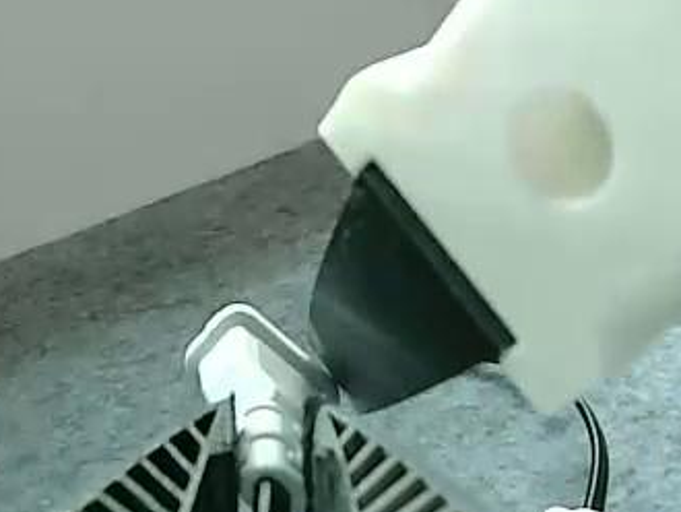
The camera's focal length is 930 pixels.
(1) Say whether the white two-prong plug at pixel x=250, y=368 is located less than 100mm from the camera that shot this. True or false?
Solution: false
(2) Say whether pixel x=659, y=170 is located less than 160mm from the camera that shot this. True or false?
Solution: true
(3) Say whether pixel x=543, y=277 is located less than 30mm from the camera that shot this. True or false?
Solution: false
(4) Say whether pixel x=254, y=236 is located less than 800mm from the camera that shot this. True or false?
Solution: true
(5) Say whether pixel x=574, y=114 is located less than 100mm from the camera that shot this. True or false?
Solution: true
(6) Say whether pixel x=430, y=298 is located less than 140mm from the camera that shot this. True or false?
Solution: true
